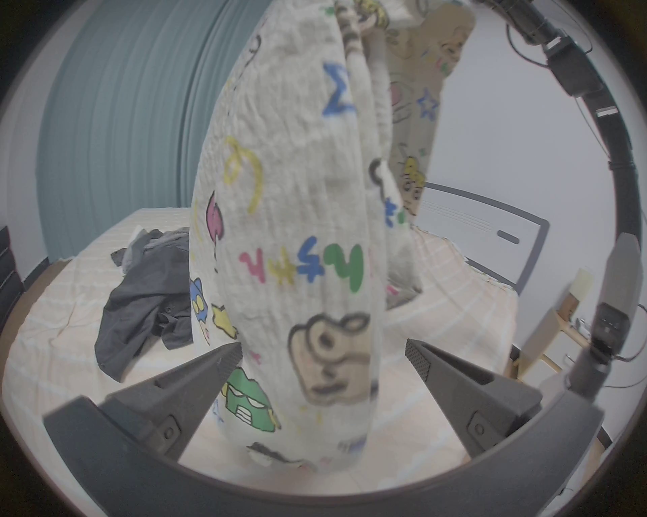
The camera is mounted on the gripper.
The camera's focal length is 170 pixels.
Tell me which of point [480, 310] and point [476, 235] sits nearer to the lens.
(A) point [480, 310]
(B) point [476, 235]

A

distance from camera to point [401, 394]?
(A) 17.0 inches
(B) 8.3 inches

B

What is the true 3D distance from point [480, 310] to point [476, 235]?
(A) 63.4 inches
(B) 28.9 inches
(C) 138.8 inches

B

Point [189, 141] or point [171, 324]: which one is nearer the camera?
(A) point [189, 141]
(B) point [171, 324]

B

what's the real distance point [382, 405] to point [457, 200]
(A) 32.9 inches
(B) 20.5 inches
(C) 52.6 inches

C

